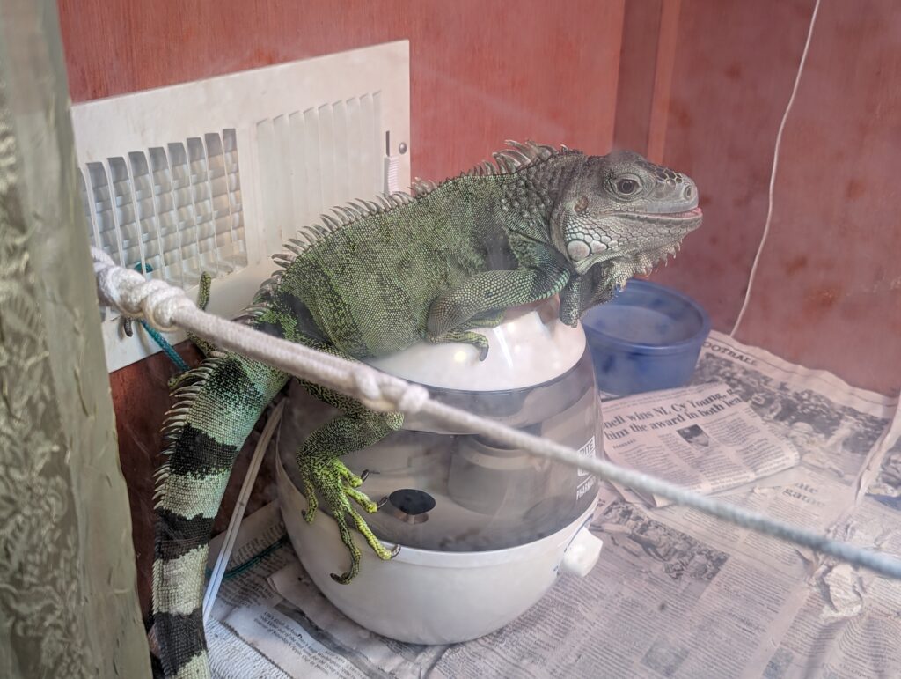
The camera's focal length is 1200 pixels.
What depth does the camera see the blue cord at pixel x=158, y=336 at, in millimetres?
953 mm
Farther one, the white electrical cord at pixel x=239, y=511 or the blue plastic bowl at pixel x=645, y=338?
the blue plastic bowl
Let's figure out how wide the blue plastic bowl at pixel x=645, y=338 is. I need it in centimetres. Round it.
12 cm
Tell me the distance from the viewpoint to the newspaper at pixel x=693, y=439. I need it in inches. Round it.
43 in
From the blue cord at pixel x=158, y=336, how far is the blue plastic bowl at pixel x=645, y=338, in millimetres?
497 mm
